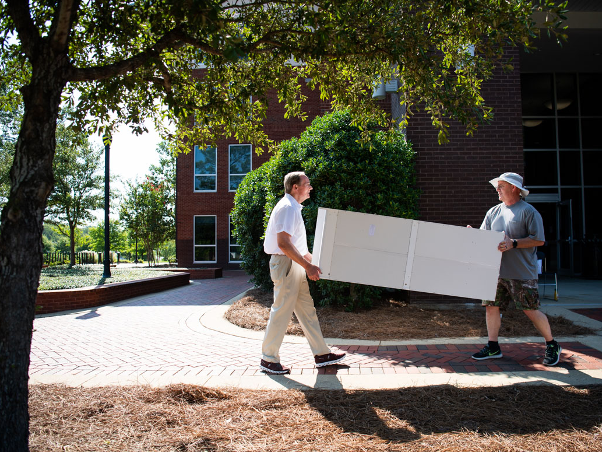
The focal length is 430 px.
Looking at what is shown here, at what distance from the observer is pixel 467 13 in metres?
3.34

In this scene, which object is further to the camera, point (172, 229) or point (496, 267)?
point (172, 229)

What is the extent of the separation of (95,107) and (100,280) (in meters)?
8.34

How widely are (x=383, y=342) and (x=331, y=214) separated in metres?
2.11

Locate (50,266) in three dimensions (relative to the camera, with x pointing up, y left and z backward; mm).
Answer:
(-2041, 12718, -22618)

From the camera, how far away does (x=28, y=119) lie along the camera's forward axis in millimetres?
2420

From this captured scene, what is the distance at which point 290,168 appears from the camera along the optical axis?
761 centimetres

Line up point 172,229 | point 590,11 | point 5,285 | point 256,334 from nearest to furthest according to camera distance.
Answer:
point 5,285 → point 256,334 → point 590,11 → point 172,229

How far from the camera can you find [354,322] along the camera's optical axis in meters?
6.20

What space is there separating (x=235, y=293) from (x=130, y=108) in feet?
25.0

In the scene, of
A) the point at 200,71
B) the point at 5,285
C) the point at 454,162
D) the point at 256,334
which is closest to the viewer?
the point at 5,285

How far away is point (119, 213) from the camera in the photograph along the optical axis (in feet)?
95.6

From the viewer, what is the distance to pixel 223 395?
11.5 feet

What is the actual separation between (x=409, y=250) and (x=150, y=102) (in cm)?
299

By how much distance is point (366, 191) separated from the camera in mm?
6921

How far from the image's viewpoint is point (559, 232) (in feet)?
48.7

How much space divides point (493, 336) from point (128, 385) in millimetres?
3483

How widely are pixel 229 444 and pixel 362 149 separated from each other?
507 cm

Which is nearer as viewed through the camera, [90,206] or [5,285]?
[5,285]

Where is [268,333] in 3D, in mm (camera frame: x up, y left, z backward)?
(-1020, 302, -4153)

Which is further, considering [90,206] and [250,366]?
[90,206]

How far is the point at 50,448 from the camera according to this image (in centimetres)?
265

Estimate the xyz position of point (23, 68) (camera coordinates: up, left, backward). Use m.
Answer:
(1.40, 2.47, -3.96)
